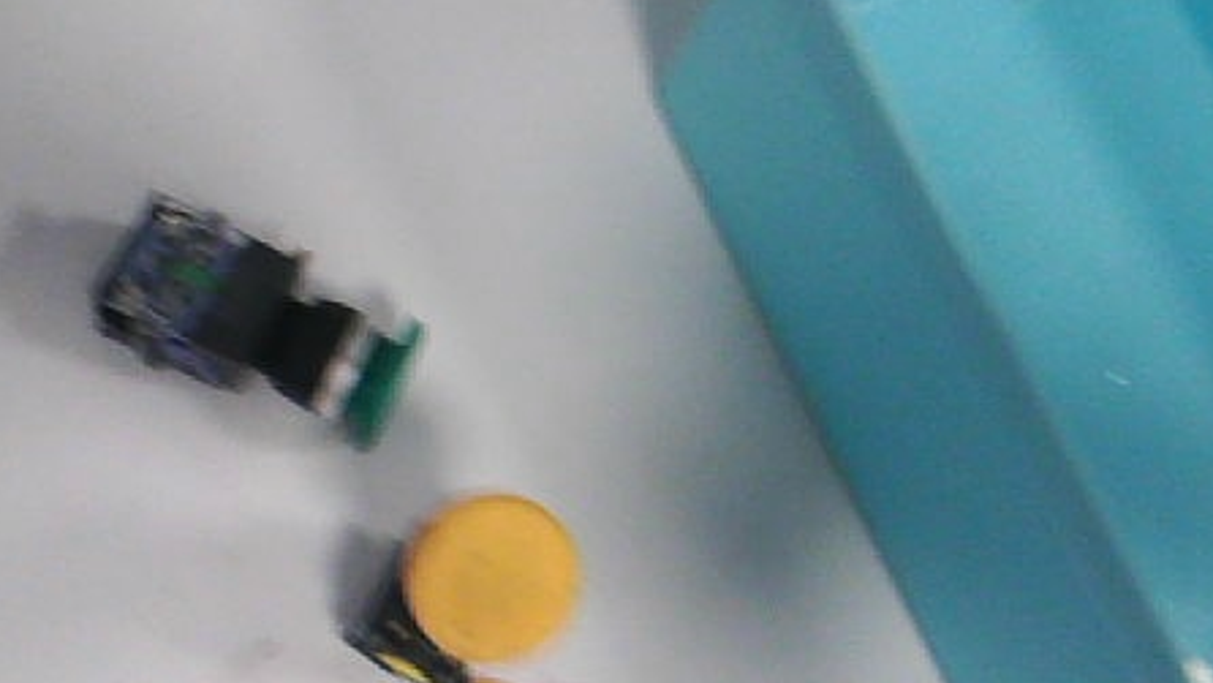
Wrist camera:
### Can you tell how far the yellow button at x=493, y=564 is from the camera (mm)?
Looks like 288 millimetres.

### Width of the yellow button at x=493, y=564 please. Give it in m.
I'd estimate 0.038 metres.

